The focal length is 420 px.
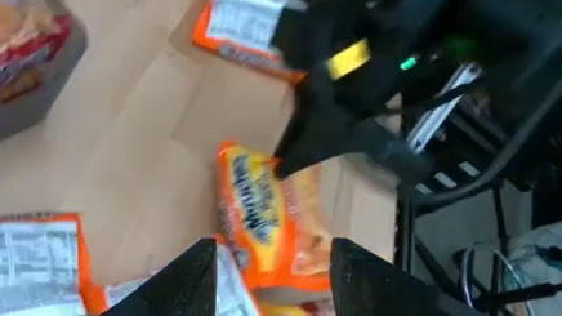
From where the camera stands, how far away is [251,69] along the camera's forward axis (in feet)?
1.583

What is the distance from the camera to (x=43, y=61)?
253 mm

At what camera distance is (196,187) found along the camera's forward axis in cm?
36.2

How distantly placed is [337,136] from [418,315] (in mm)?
276

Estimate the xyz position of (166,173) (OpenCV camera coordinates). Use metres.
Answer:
(-0.098, 0.013, 0.350)

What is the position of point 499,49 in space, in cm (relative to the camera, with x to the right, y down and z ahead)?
(12.8, -6.4, 26.6)

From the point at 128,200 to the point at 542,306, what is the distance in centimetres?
226.3

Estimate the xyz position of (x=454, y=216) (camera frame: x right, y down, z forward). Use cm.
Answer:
(91.4, 31.3, 232.0)

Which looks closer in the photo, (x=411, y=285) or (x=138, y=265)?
(x=411, y=285)

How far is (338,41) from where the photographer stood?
294 millimetres

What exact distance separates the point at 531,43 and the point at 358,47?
0.100 meters

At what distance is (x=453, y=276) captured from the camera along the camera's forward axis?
6.627ft

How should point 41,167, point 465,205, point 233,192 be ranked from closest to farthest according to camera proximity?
point 41,167 < point 233,192 < point 465,205

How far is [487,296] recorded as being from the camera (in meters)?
1.821

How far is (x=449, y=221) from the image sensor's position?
226.9cm

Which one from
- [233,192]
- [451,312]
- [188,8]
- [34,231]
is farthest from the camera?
[188,8]

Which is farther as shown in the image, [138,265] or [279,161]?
[279,161]

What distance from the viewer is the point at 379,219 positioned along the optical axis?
0.501 m

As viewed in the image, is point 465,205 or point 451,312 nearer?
point 451,312

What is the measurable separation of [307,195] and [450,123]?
16.12 inches

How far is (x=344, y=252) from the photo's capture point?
97 millimetres

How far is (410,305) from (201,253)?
0.044 metres

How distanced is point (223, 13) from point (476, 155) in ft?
1.603
